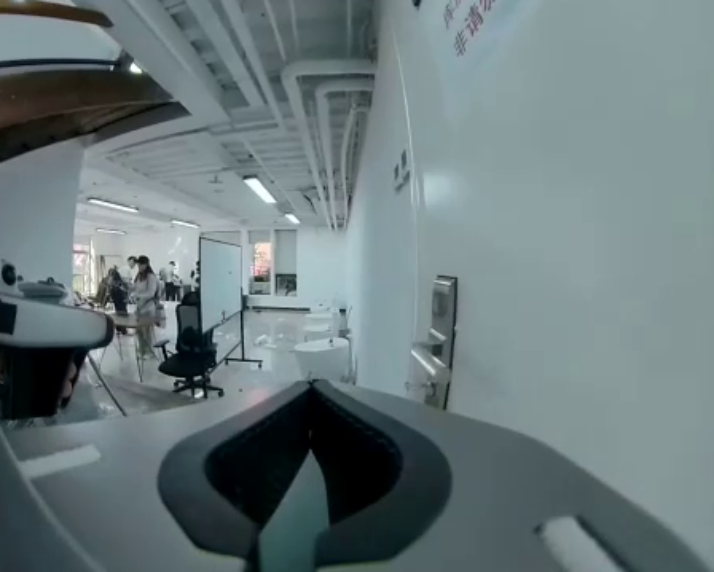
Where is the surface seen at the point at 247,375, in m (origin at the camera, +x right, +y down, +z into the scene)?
(-1.339, 1.153, 2.742)

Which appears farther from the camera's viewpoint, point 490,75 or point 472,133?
point 472,133

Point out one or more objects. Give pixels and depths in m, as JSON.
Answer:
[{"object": "lock plate", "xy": [442, 336], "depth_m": 0.420}]

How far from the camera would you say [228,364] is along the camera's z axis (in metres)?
2.948

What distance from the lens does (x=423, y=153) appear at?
0.498 m

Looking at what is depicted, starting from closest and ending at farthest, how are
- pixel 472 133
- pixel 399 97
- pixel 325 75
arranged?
pixel 472 133 < pixel 399 97 < pixel 325 75

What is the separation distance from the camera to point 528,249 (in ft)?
0.761

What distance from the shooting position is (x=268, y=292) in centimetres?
433.8

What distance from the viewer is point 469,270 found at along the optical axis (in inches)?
13.98

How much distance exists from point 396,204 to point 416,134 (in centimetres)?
36.2

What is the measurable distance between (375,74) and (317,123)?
619 millimetres

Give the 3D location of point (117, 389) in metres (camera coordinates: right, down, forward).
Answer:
(-2.606, 1.249, 1.784)

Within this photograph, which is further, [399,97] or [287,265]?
[287,265]

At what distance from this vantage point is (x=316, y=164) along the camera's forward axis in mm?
2242

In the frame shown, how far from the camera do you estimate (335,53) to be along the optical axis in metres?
1.113

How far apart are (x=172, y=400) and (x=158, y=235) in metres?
3.338

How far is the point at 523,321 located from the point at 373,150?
135.7 centimetres

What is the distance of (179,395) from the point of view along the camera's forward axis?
196.9 centimetres
